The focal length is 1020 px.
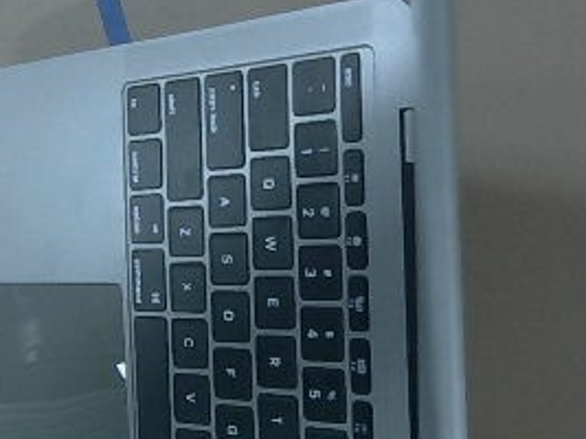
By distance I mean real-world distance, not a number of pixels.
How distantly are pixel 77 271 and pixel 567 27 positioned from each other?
20.0cm

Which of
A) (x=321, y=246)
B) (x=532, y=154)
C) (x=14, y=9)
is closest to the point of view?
(x=321, y=246)

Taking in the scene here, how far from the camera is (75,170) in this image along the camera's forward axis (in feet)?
1.077

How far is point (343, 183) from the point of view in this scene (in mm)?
258

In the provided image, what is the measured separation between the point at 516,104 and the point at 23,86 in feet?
0.586

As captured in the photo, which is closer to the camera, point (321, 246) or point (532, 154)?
point (321, 246)

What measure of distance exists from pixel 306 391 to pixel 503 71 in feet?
0.581

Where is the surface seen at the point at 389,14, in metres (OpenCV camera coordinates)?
(0.023, -0.050, 0.248)

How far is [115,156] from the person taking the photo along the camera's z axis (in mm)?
317

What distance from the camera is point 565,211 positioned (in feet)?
1.250

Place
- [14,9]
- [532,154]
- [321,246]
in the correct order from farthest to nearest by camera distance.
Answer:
[14,9]
[532,154]
[321,246]

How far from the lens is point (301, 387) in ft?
0.881

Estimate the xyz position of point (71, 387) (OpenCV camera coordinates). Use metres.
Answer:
(-0.071, 0.054, 0.331)

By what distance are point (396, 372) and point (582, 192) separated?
16.5 cm

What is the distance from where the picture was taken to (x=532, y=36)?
38.6 cm

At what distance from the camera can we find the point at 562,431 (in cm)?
38.0

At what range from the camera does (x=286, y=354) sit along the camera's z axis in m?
0.272

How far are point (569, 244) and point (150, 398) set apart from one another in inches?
6.71

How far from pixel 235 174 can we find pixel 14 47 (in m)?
0.192

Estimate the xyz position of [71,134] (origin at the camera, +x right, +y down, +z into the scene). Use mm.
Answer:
(-69, -26, 329)

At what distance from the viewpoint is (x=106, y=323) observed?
32.1 cm

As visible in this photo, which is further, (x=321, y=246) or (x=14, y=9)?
(x=14, y=9)
